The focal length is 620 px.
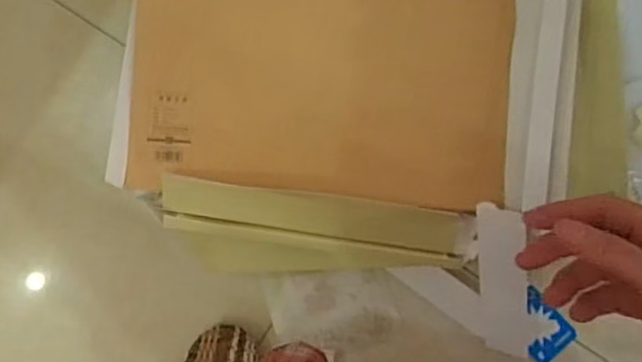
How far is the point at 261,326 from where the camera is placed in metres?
0.533

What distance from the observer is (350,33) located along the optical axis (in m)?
0.469

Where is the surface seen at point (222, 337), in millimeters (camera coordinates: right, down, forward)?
(-81, 124, 515)

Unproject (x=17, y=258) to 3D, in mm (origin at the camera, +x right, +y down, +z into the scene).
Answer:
(-268, 67, 538)

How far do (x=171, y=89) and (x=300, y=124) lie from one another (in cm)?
10.2

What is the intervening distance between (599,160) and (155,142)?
335mm

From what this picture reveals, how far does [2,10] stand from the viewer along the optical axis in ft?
1.706

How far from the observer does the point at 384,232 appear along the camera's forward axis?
0.467 meters

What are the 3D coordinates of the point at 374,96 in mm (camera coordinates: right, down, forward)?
(40, -66, 475)

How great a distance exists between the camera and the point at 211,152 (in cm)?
46.9

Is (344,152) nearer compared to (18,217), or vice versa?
(344,152)

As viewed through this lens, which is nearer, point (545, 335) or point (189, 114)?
point (189, 114)

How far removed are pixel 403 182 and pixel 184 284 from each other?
206mm

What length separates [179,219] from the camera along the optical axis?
1.552 feet

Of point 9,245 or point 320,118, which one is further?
point 9,245

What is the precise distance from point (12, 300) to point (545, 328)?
0.448m

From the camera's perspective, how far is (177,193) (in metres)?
0.467

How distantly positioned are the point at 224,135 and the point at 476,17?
212 mm

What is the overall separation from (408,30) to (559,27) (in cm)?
10.8

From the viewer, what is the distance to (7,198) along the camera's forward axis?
534 millimetres

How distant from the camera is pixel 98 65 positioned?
52.2cm
